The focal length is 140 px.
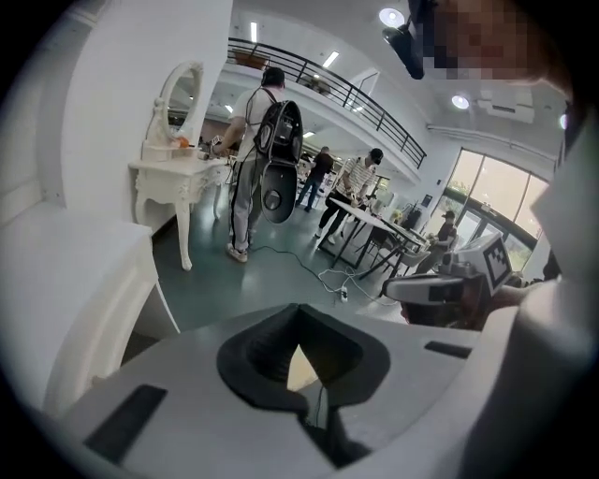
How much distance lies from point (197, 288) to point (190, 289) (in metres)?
0.049

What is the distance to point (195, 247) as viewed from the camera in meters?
1.212

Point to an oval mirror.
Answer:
[180, 98]

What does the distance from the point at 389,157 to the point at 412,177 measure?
5.465ft

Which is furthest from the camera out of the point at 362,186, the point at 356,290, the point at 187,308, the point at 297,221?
the point at 297,221

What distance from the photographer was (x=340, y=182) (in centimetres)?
216.0

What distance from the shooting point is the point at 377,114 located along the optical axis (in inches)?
138.80

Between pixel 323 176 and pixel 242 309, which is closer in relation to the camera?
pixel 242 309

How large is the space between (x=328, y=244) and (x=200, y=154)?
209.5cm

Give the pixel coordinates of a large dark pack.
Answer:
(278, 160)

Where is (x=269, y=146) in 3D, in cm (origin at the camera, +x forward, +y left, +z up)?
(86.8, 20.9, 62.5)

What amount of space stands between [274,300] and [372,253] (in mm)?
2517

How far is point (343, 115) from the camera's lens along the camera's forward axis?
10.122 feet

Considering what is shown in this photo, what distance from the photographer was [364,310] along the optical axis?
4.341 ft

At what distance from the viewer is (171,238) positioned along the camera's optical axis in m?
1.157

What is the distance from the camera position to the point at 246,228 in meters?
1.226

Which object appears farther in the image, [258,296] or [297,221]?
[297,221]

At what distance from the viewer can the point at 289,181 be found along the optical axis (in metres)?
1.102

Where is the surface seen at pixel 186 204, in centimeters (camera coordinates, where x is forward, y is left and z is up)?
(74.5, 71.4, 20.5)
